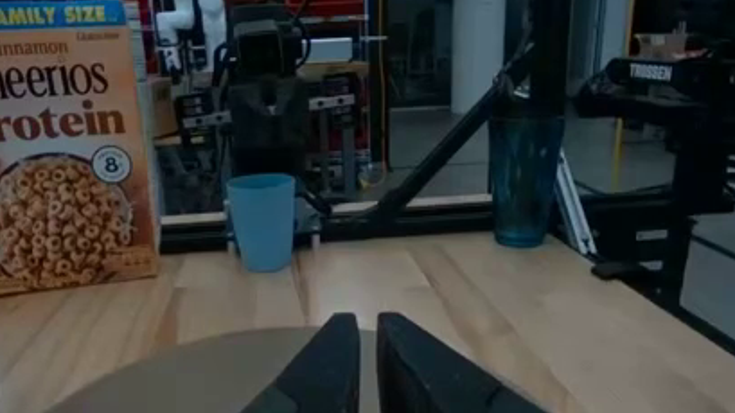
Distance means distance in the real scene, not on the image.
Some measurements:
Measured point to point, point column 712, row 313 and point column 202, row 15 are 2.588m apart.
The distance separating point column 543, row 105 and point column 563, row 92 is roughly 0.037m.
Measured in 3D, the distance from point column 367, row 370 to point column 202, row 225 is 0.428m.
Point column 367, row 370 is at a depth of 0.461m.
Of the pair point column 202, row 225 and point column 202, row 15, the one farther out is point column 202, row 15.
